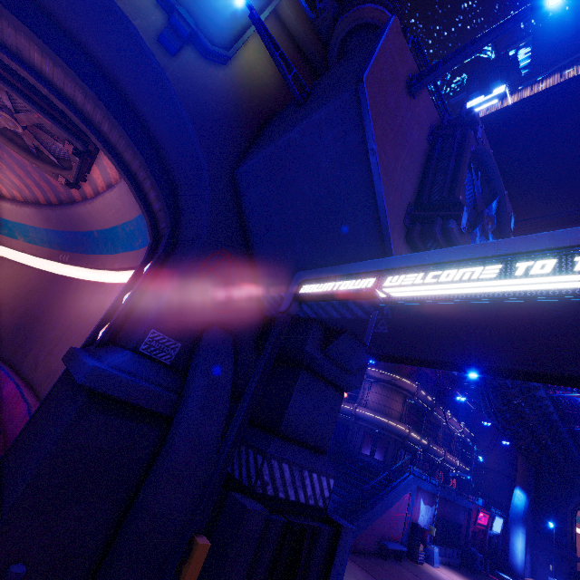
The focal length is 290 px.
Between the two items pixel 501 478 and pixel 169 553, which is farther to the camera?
pixel 501 478

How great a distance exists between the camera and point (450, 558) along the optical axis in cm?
2245

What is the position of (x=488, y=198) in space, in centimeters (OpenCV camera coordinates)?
(607, -278, 884)

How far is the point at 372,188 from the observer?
6086 mm

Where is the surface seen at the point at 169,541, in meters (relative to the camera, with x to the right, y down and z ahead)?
(-2.44, 5.11, 5.89)

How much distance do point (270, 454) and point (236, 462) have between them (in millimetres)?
1053

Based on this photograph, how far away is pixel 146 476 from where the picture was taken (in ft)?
22.2

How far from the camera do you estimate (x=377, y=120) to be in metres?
5.91

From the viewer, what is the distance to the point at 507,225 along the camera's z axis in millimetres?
8836

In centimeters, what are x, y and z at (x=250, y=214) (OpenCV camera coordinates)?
(-126, -242, 927)

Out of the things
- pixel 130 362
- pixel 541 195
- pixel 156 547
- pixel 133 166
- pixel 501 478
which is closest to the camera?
pixel 156 547

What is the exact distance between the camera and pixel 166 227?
38.0 feet

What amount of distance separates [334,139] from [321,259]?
9.16 feet

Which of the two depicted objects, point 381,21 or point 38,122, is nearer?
point 381,21

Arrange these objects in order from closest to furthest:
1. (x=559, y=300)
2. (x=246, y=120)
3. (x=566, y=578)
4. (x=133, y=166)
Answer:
1. (x=559, y=300)
2. (x=246, y=120)
3. (x=133, y=166)
4. (x=566, y=578)

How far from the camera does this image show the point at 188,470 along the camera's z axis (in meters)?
6.22

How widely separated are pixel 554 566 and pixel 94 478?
4990 centimetres

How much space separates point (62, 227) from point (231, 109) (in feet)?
59.0

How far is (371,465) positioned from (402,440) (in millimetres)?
9598

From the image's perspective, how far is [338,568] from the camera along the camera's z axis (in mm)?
7324

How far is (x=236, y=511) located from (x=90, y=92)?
12499 mm

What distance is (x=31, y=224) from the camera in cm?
2289

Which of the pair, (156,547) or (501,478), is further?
(501,478)
